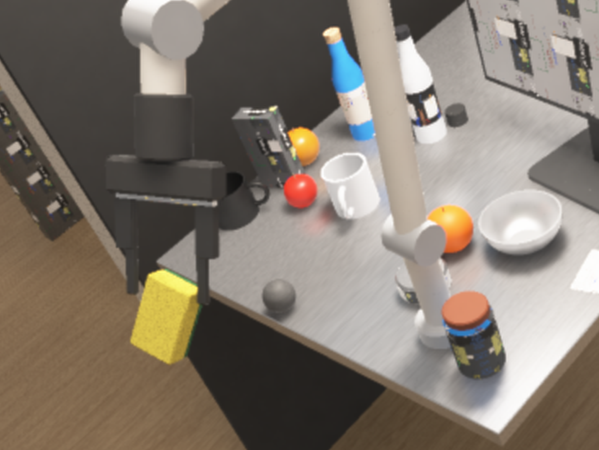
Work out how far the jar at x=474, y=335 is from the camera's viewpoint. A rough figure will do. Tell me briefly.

About 1.2 m.

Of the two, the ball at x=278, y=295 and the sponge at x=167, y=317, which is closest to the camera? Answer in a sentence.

The sponge is nearer.

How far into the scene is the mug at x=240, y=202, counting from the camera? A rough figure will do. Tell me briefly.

1.7 m, roughly.

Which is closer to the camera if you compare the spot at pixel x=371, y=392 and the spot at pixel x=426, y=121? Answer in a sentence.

The spot at pixel x=426, y=121 is closest.

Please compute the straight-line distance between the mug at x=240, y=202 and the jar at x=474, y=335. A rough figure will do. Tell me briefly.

Close to 0.7 m.

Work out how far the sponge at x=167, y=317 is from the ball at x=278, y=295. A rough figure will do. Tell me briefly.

Best guess: 0.5 m.

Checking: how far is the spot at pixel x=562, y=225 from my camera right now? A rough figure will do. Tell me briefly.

Around 1.4 m.

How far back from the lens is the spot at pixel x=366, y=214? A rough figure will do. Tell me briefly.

Roughly 1.6 m.

